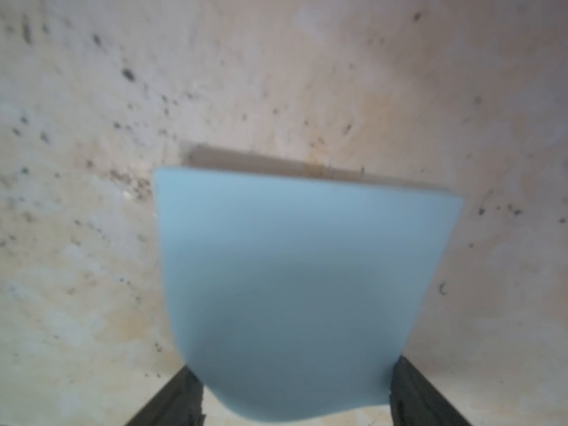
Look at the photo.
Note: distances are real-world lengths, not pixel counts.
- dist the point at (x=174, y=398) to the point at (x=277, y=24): 9.6 centimetres
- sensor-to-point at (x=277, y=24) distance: 5.1 centimetres
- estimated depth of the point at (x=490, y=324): 7.6 centimetres
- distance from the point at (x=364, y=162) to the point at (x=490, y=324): 7.1 centimetres
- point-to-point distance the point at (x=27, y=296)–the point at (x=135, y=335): 3.4 centimetres
